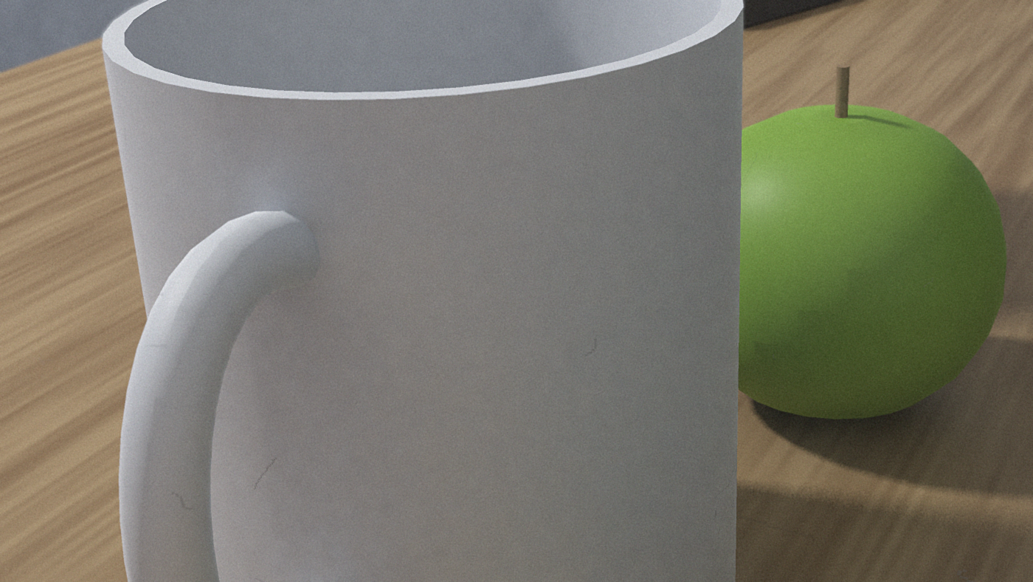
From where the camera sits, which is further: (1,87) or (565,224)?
(1,87)

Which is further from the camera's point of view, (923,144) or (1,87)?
(1,87)

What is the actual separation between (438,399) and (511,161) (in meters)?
0.033

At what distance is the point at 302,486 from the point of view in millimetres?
199

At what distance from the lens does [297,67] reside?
0.833 feet

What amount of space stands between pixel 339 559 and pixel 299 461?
0.015 meters

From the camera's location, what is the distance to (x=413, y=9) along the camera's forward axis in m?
0.258

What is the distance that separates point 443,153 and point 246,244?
26mm

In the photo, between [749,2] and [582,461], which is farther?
[749,2]

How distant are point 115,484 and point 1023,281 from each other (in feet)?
0.719

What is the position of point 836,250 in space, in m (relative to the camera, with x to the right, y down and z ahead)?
(0.058, -0.007, 0.269)

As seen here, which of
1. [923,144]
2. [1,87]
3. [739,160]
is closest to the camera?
[739,160]

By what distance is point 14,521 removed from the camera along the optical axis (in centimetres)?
28.3

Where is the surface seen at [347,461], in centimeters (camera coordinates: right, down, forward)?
(-2.2, 2.3, 19.5)

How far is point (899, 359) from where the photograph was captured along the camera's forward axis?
0.275 m

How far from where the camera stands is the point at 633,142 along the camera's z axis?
18.5 cm

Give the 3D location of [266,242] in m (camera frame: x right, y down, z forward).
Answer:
(-0.029, -0.006, 0.173)

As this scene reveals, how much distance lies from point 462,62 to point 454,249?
0.088 meters

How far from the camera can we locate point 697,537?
0.220m

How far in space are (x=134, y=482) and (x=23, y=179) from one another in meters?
0.334

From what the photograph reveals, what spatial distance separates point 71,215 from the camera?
437 millimetres

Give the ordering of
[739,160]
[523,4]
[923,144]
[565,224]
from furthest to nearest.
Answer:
[923,144]
[523,4]
[739,160]
[565,224]

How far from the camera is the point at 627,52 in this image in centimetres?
24.7
